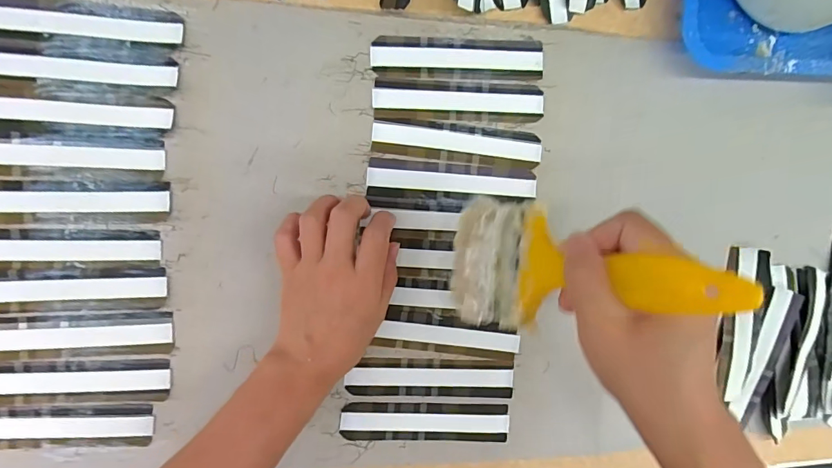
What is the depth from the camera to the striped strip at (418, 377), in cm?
37.4
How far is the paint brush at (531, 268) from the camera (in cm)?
25.5
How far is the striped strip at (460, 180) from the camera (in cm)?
37.0
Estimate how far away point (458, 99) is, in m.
0.363
